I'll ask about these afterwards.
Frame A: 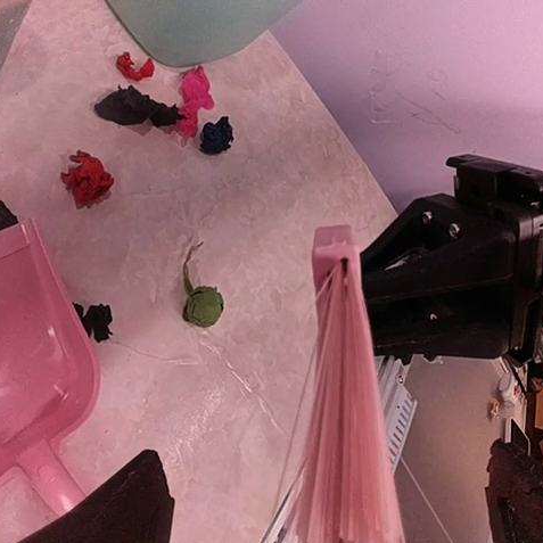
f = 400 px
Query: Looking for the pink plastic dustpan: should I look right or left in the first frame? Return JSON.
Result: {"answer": "left"}
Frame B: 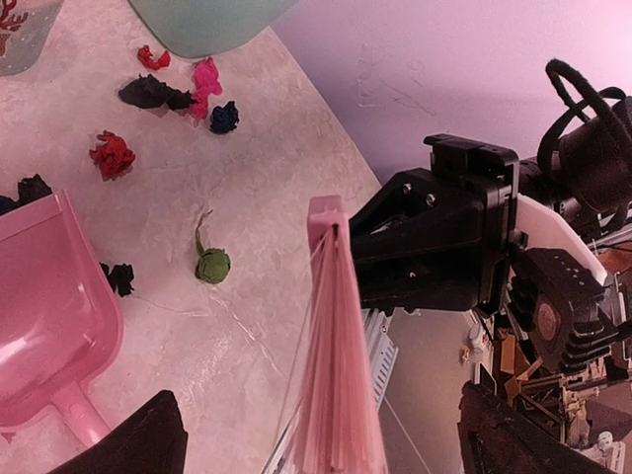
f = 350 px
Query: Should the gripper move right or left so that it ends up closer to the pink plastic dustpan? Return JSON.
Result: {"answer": "left"}
